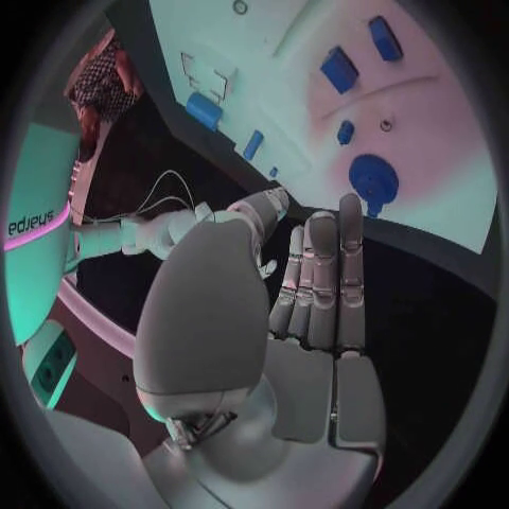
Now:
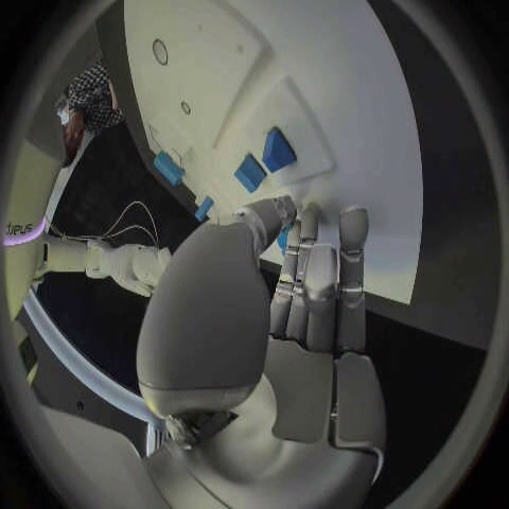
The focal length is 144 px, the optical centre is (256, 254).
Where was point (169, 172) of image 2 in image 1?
[204, 114]
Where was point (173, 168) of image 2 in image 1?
[209, 108]
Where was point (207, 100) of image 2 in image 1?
out of view
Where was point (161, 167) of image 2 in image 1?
[195, 110]
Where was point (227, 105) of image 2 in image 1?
out of view
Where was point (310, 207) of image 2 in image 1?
[403, 122]
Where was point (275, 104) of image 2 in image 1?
out of view
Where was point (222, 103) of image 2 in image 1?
out of view
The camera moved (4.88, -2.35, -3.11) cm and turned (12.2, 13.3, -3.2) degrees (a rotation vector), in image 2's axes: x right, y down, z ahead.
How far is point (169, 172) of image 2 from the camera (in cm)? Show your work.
In image 1: (204, 114)
Lens distortion: too large to triangulate
Depth: about 23.3 cm
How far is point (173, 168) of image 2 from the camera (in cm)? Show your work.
In image 1: (209, 108)
Lens distortion: too large to triangulate
Depth: about 23.3 cm
